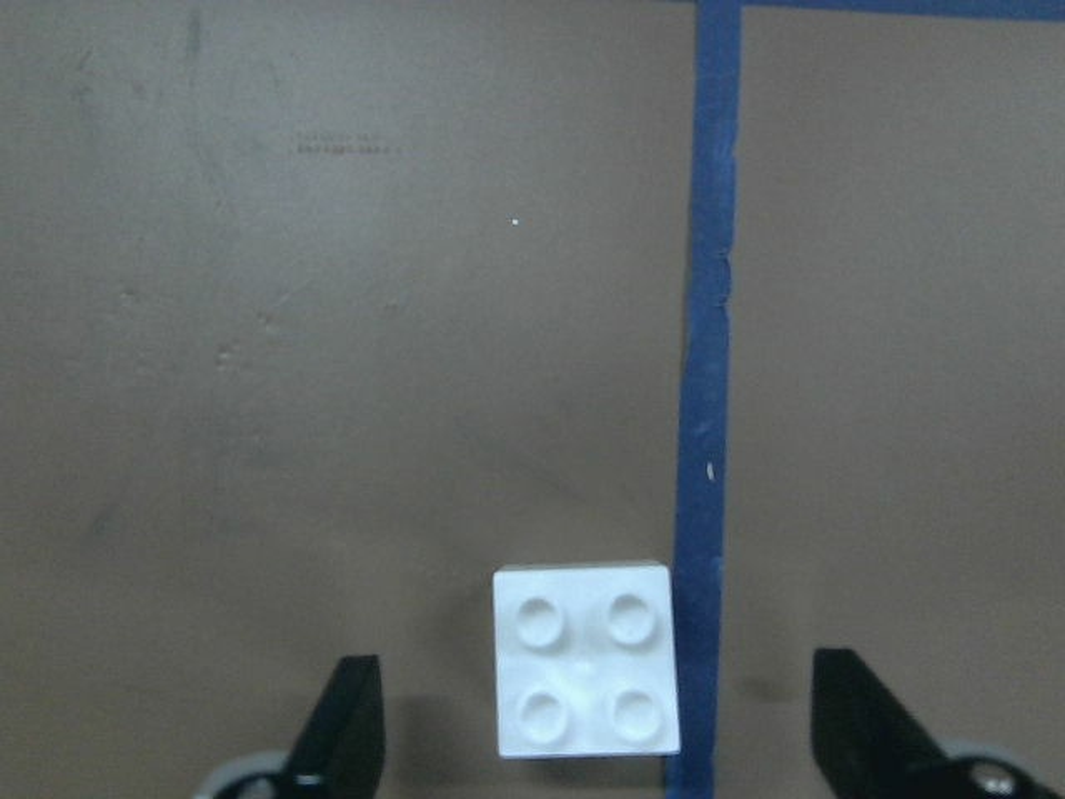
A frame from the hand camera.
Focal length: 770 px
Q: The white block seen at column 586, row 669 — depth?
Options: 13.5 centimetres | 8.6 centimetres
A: 13.5 centimetres
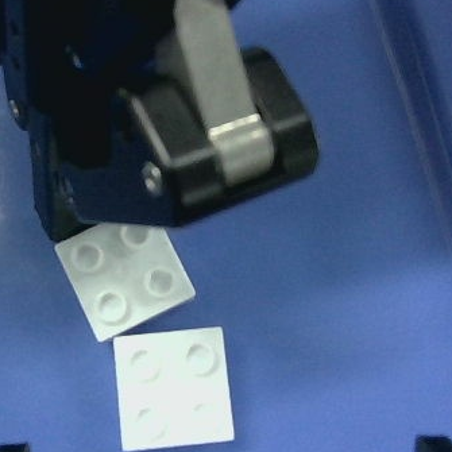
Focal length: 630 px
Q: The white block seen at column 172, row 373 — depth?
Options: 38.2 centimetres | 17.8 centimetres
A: 17.8 centimetres
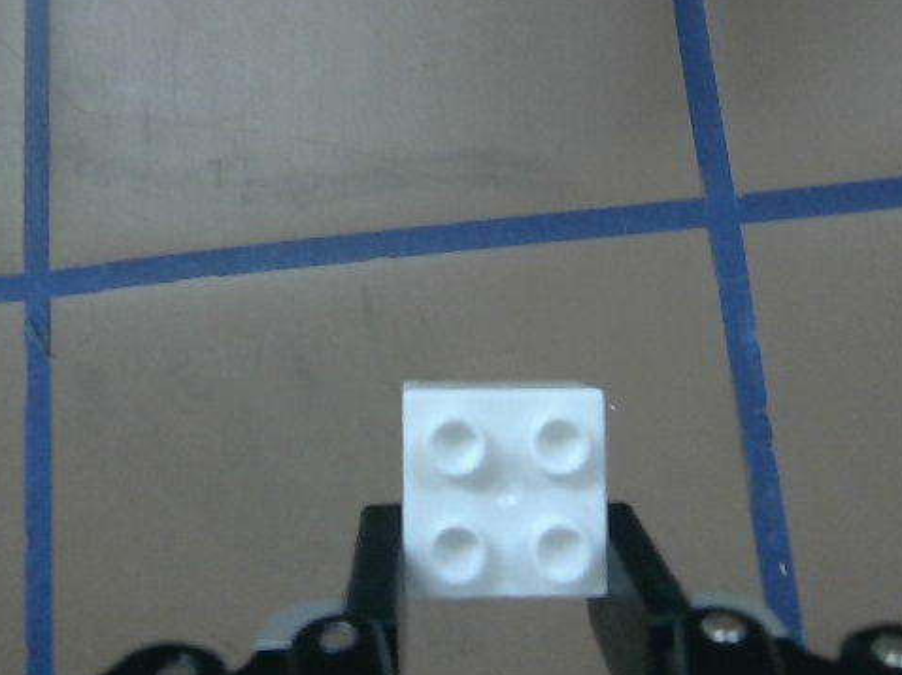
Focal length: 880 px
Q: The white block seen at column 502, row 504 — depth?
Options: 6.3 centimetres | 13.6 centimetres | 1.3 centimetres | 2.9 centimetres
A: 13.6 centimetres
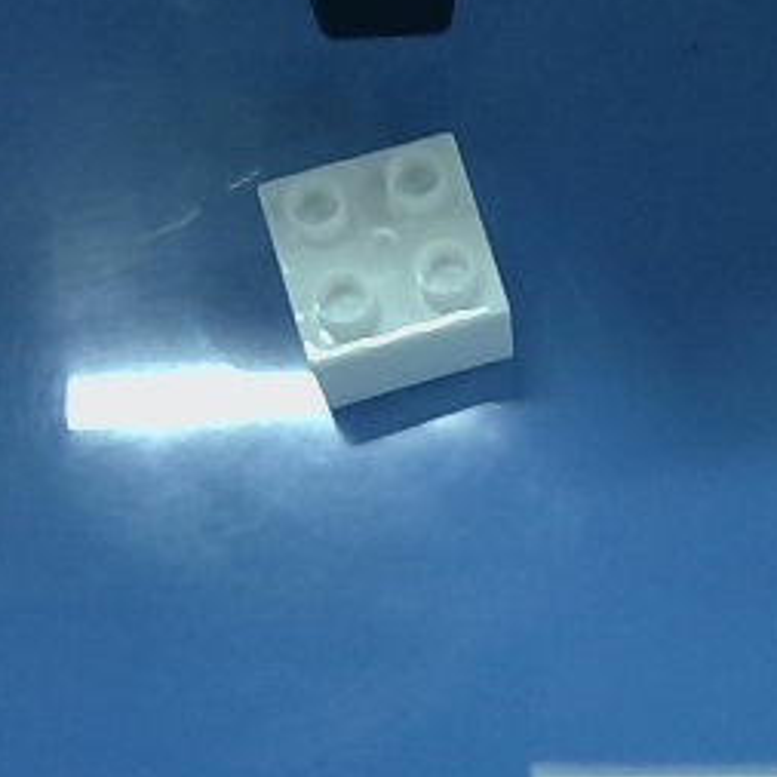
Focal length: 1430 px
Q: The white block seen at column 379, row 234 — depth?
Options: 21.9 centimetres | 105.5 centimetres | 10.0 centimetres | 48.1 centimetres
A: 21.9 centimetres
